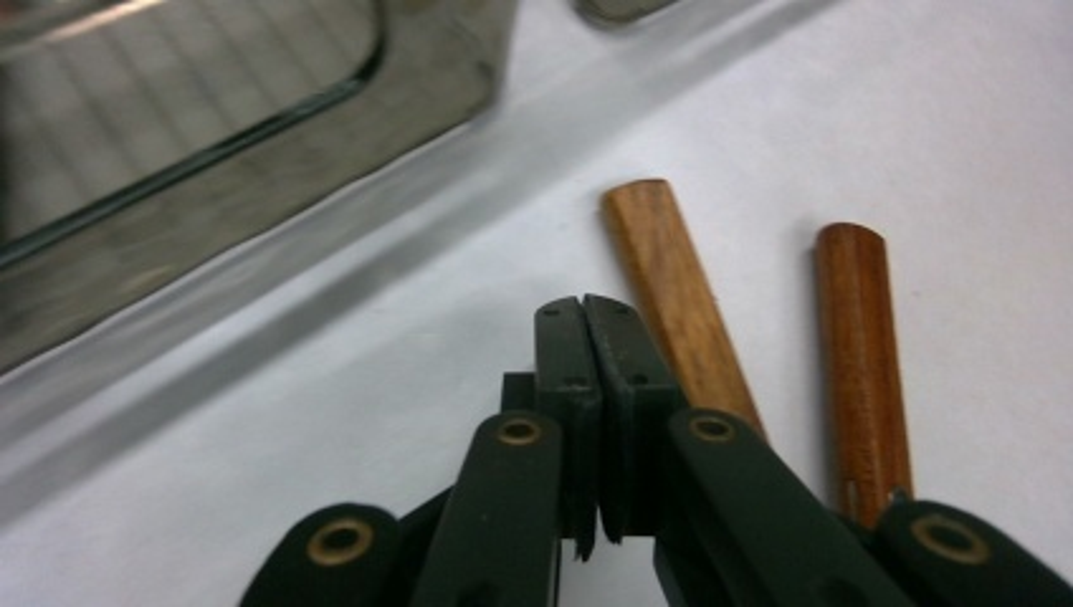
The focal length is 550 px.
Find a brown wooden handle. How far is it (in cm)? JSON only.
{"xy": [851, 251], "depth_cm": 12.3}
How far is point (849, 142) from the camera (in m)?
0.147
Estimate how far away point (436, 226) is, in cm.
12.1
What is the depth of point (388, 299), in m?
0.115
